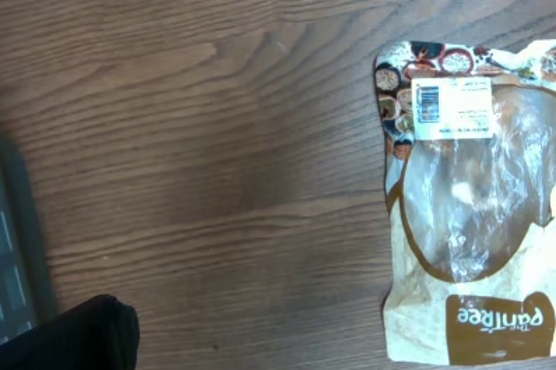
The side offset from the fingertips to the packet at (x=485, y=108) works out to 9 cm to the right.
The packet at (x=485, y=108) lies ahead of the gripper tips, along the gripper axis, by 19 cm.
